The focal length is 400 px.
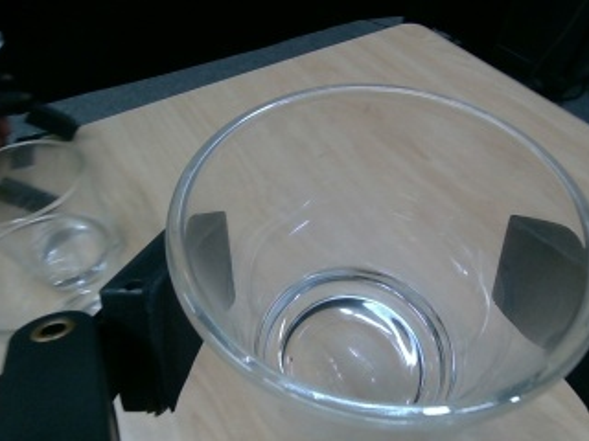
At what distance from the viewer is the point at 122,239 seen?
332mm

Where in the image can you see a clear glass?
(385, 258)

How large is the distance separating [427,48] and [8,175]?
1.589 feet

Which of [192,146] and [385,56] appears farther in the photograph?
[385,56]

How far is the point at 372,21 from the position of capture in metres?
1.582

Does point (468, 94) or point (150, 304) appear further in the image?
point (468, 94)

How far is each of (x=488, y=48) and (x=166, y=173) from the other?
148.9 centimetres

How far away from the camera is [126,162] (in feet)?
1.269

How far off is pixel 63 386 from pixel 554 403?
28.5 centimetres

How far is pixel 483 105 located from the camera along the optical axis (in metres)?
0.441

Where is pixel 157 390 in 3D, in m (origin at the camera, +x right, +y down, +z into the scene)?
(-0.024, 0.030, 0.072)

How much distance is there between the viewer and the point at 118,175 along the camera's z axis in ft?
1.238

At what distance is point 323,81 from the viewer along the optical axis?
0.470 meters

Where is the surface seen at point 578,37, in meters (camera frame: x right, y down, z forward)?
(0.932, -0.602, 1.238)

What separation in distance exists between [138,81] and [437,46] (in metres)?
1.030

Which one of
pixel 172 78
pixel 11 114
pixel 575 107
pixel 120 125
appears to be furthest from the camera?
pixel 575 107

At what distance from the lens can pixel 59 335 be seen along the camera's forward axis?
0.063 m

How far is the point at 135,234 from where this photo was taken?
33.5 centimetres
